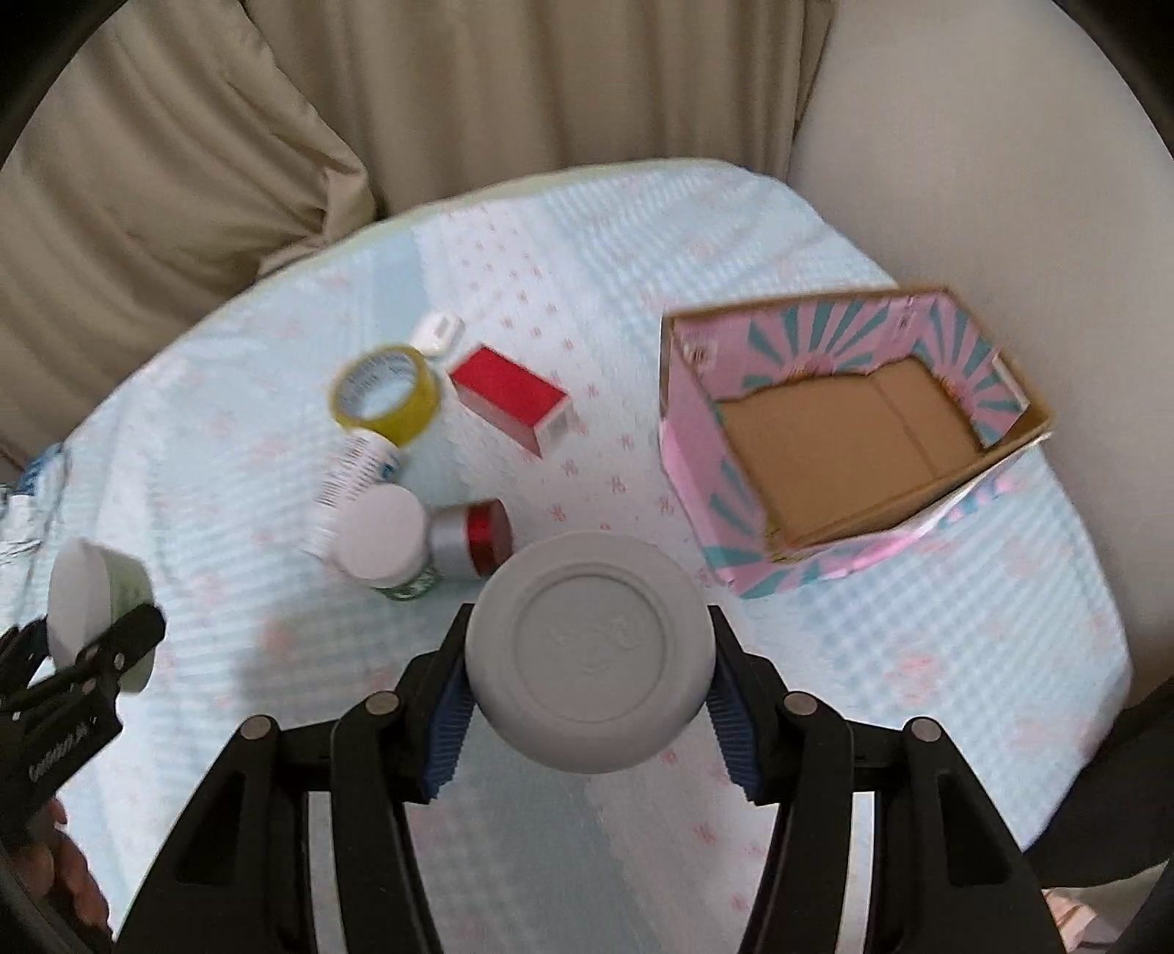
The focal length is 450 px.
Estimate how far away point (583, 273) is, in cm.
42.3
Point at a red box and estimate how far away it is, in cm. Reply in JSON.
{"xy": [509, 400], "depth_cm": 31.4}
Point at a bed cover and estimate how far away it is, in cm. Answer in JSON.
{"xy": [916, 660], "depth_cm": 22.9}
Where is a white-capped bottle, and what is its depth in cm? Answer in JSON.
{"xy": [386, 539], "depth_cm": 25.1}
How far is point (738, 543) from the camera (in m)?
0.243
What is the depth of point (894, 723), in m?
0.213
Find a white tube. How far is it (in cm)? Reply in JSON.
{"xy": [352, 478], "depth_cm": 28.2}
